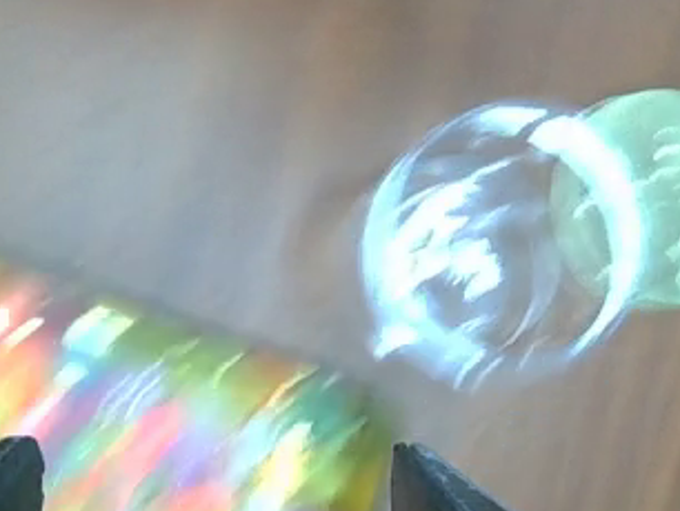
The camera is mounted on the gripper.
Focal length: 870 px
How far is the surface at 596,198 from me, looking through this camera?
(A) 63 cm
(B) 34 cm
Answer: B
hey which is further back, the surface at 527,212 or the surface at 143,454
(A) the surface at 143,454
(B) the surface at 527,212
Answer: B
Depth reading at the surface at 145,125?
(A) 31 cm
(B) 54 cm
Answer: A
